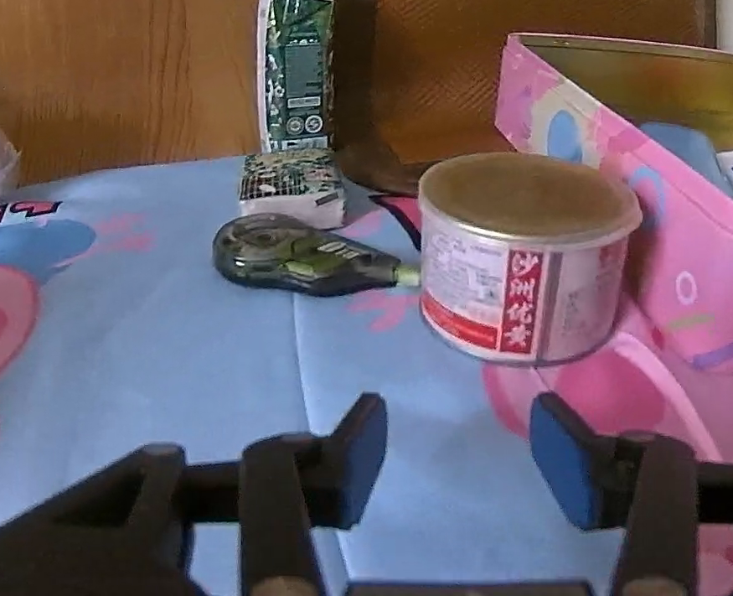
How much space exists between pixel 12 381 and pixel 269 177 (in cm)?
17.0

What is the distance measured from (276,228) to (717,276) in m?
0.191

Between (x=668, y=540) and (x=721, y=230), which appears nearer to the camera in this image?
(x=668, y=540)

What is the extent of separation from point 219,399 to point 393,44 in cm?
32.8

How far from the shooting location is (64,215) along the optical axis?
340 mm

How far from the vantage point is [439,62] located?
0.453 metres

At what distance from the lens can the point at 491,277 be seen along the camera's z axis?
208mm

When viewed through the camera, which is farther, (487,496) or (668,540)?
(487,496)

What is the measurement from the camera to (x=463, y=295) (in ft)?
0.721

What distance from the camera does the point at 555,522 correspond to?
0.162 meters

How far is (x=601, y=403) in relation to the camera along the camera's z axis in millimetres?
202

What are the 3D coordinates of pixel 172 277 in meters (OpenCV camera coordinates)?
(-0.090, -0.008, 0.280)

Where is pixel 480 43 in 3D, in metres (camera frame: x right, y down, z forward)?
(0.084, -0.197, 0.449)

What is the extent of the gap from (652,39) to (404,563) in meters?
0.500

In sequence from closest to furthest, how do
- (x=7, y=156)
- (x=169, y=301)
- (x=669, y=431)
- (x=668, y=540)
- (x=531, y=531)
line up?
(x=668, y=540), (x=531, y=531), (x=669, y=431), (x=169, y=301), (x=7, y=156)

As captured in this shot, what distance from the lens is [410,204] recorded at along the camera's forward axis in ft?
1.106

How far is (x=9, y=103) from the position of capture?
409mm

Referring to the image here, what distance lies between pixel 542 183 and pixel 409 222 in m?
0.095

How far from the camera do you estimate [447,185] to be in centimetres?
23.5

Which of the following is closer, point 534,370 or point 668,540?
point 668,540

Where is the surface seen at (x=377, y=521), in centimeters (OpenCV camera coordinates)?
(0.2, 6.3, 16.9)

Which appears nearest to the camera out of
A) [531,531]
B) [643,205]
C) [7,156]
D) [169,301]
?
[531,531]

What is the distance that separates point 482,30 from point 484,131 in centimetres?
8.2
